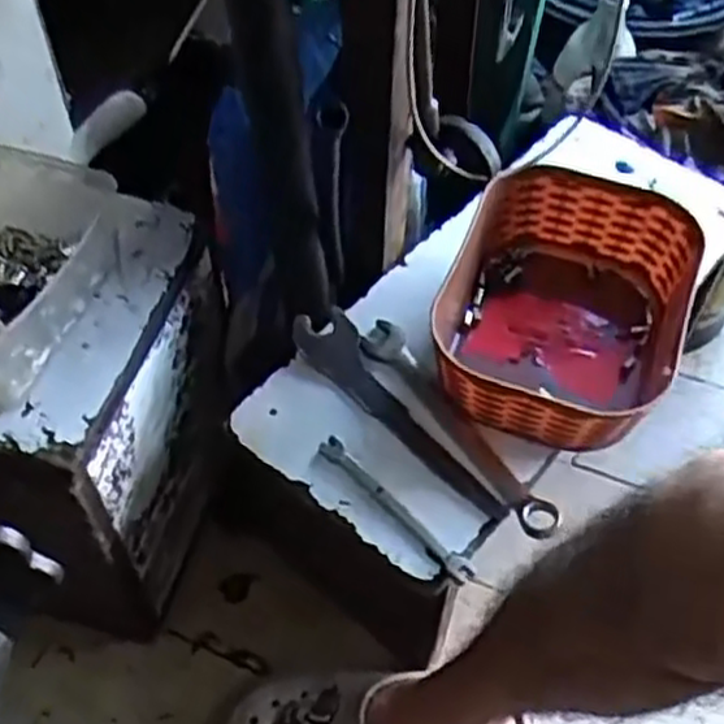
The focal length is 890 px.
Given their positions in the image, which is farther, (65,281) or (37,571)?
(65,281)

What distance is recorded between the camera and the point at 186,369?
0.689m

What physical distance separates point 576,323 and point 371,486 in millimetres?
206

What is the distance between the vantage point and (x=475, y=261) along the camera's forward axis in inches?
26.13

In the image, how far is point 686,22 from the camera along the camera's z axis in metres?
1.187

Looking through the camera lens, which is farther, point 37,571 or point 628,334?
point 628,334

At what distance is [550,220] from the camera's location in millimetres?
711

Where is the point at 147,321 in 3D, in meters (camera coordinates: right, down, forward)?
(-0.147, -0.028, 0.610)

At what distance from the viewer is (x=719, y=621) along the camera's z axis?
338 millimetres

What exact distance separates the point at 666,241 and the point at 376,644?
1.346 ft

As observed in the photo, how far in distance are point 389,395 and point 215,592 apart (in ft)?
0.917

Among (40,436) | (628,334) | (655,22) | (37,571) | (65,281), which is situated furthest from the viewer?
(655,22)

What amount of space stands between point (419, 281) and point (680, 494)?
1.307 feet

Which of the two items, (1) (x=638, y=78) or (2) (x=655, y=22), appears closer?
(1) (x=638, y=78)

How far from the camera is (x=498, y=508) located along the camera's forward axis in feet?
1.943

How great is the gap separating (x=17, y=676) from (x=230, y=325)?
1.151 ft

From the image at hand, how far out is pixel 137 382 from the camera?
0.616 metres

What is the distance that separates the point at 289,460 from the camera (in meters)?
0.609

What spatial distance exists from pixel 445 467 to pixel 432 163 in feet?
0.673

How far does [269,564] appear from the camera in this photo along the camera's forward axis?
802 mm

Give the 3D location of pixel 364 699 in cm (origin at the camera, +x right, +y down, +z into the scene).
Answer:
(0.2, 25.8, 67.8)

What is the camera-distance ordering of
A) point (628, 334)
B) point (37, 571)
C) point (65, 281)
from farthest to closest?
point (628, 334) → point (65, 281) → point (37, 571)

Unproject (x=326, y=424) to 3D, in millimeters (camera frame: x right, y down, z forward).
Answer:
(-25, 44, 626)
